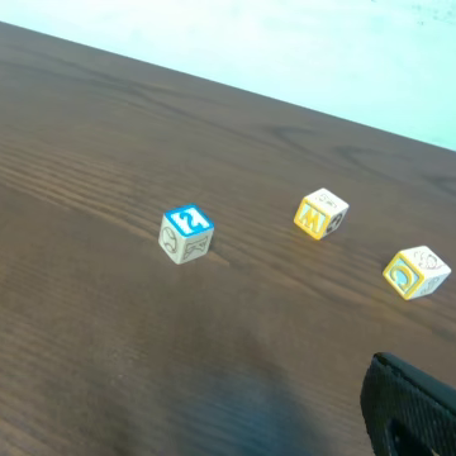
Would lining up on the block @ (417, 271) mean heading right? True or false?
true
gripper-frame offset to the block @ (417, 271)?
0.189 m to the right, 0.096 m down, 0.198 m forward
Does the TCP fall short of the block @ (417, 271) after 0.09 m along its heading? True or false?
true
